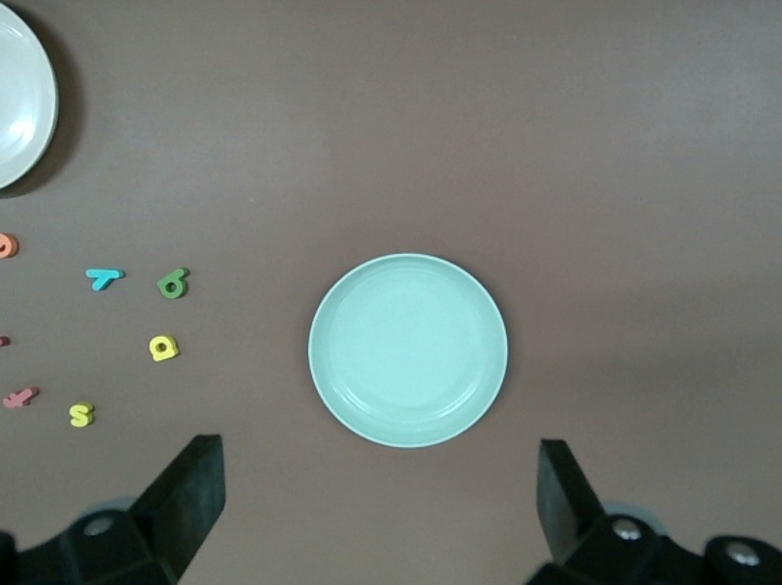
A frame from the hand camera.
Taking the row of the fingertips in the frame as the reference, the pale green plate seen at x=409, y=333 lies above it.
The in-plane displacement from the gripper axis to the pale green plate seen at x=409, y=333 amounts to 0.3 centimetres right and 6.4 centimetres down.
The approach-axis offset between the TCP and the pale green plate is 38.2 centimetres.
